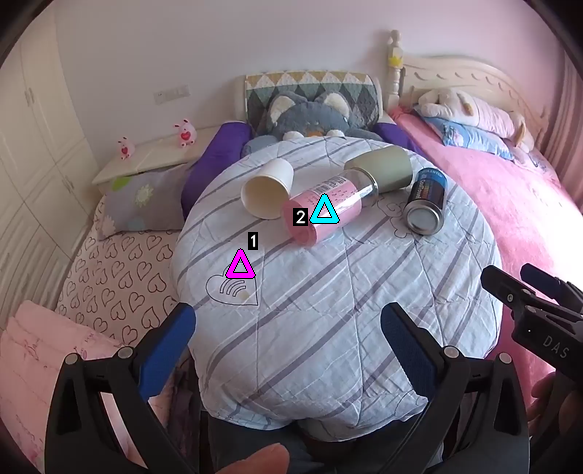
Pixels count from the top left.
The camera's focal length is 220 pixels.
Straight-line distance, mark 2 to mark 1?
5 inches
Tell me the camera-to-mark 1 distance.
11 inches
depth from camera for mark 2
10 inches
